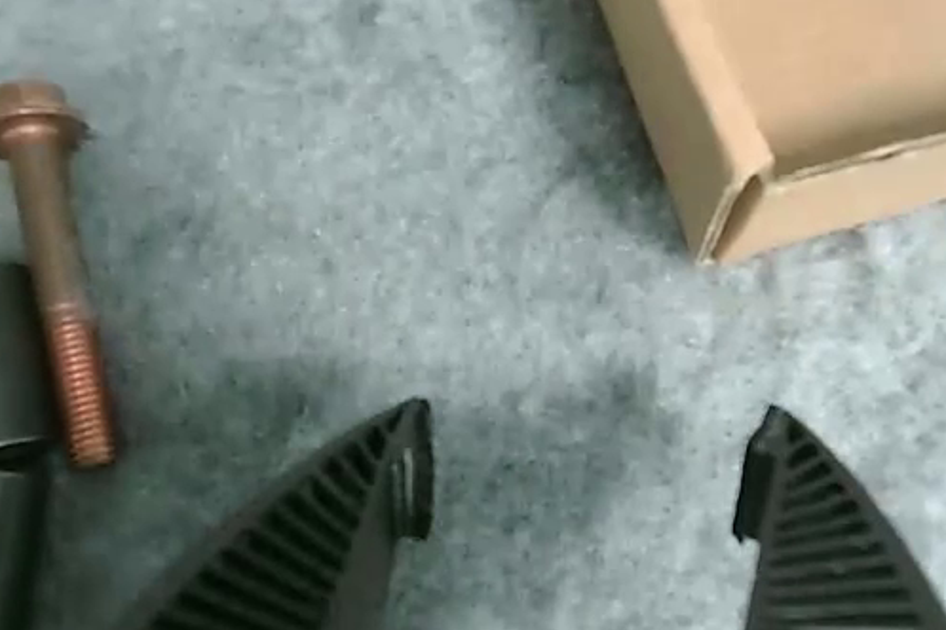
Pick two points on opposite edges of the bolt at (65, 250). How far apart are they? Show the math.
True span ≈ 5.9 cm
Opposite edges: (13, 82), (109, 392)
Apparent span = √((109 - 13)² + (392 - 82)²) = 325 px
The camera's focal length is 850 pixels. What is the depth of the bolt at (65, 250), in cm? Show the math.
Distance from the camera = focal length × true span / apparent span = 850 × 5.9 / 325 = 15.4 cm
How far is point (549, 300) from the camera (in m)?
0.149
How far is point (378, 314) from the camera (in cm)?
15.1
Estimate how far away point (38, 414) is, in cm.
14.1
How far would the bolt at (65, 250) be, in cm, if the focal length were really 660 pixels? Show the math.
Distance from the camera = focal length × true span / apparent span = 660 × 5.9 / 325 = 12.0 cm
